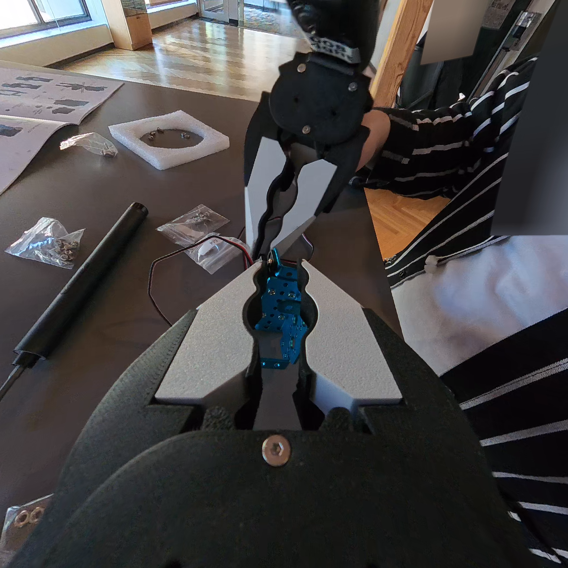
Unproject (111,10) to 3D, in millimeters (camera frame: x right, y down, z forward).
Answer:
(-2787, -4416, 3848)

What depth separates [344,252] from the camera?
252mm

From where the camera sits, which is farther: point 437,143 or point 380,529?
point 437,143

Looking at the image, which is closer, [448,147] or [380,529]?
[380,529]

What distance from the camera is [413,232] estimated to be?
6.631 ft

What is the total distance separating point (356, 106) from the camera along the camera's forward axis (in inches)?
6.81

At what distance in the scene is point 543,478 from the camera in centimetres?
19.1

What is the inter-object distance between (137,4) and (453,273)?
6637 millimetres

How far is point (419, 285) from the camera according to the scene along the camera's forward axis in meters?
0.29

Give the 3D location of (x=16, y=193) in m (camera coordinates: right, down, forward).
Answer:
(-0.276, -0.093, 0.245)

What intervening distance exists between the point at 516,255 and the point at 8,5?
580.2cm

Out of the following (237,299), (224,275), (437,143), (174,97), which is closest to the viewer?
(237,299)

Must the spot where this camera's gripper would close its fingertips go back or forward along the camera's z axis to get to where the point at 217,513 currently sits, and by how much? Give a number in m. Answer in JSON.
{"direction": "back", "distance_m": 0.111}

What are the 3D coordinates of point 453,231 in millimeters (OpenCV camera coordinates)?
(199, -62, 278)

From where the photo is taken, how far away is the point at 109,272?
20.1cm

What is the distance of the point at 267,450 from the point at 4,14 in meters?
5.70

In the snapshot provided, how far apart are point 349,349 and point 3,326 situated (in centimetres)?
23.1

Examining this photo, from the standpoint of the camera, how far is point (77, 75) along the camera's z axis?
0.47 meters

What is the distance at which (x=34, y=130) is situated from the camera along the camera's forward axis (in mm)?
302

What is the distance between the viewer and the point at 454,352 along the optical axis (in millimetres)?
234

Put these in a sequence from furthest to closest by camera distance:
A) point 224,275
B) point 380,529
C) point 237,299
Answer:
1. point 224,275
2. point 237,299
3. point 380,529

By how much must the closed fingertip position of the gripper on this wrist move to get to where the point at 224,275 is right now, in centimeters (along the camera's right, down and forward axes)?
(-5.3, 0.7, 6.1)

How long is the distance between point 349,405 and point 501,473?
283 mm

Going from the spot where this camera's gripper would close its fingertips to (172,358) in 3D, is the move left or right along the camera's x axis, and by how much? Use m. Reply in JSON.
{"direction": "left", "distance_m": 0.034}

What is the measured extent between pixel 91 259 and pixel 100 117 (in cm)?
32.8

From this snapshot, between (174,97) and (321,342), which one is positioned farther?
(174,97)

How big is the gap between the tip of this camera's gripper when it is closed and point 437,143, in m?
0.28
